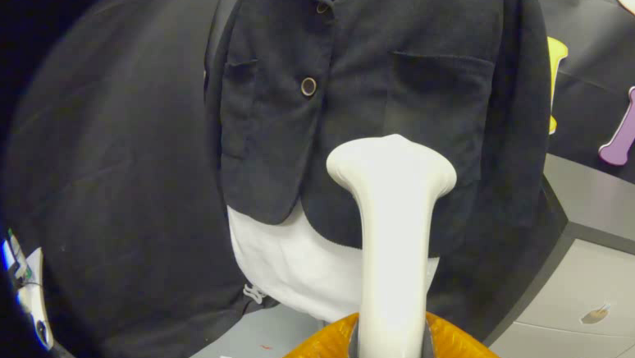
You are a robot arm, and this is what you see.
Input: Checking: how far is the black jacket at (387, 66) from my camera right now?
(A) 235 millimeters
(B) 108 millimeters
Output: (A)
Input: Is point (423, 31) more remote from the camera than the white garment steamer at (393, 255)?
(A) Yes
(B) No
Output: (A)
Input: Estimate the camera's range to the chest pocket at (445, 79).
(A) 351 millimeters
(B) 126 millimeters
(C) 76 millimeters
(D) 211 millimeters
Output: (D)
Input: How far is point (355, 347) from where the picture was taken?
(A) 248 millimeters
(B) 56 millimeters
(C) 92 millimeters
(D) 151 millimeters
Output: (C)
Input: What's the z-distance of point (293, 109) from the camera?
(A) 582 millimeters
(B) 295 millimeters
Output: (B)
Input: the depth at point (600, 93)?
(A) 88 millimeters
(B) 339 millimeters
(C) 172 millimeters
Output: (B)
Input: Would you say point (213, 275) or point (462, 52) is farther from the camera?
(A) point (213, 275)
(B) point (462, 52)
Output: (A)
